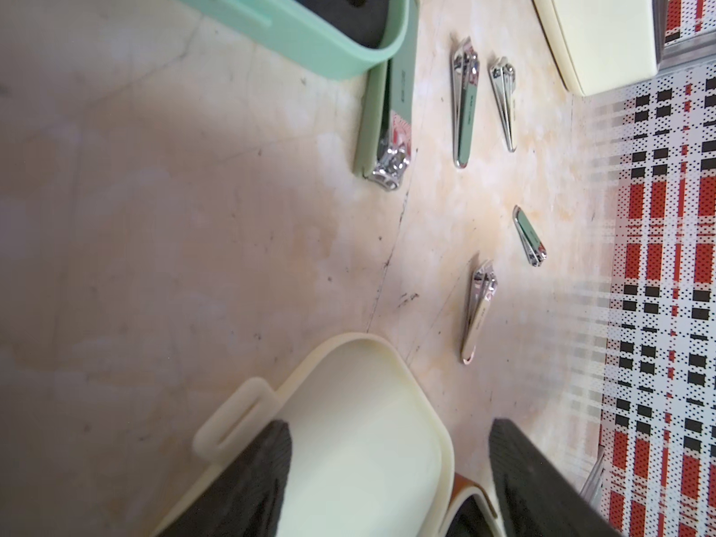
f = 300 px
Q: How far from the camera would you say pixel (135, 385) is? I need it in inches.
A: ~3.0 inches
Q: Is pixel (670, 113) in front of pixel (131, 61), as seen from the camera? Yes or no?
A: no
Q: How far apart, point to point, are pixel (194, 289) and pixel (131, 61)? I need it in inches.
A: ~2.0 inches
